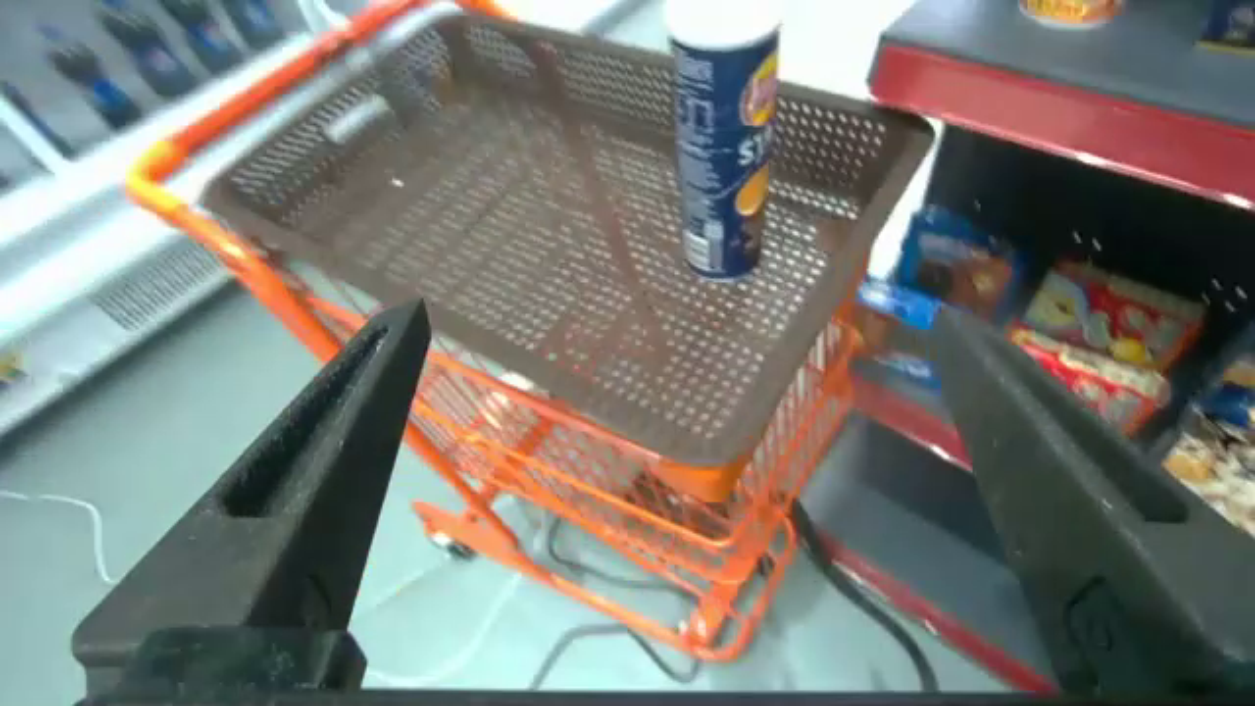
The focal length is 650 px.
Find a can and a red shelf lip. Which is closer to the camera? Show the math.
Can: at (726, 32), depth ≈ 37.7 cm
Red shelf lip: at (1183, 150), depth ≈ 41.5 cm
Depths: 37.7 < 41.5
Answer: can
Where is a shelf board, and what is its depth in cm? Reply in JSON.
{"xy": [1126, 99], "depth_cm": 42.5}
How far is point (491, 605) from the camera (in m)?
1.253
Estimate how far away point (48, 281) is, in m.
1.425
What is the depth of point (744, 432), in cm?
38.0
